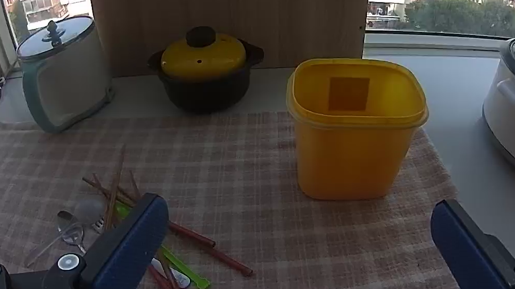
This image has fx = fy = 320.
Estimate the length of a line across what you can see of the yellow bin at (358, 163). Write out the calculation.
True span ≈ 17.0 cm
Opposite edges: (357, 59), (357, 199)
Apparent span = 199 - 59 = 140 px
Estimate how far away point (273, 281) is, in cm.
29.3
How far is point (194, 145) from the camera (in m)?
0.453
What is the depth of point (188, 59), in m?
0.471
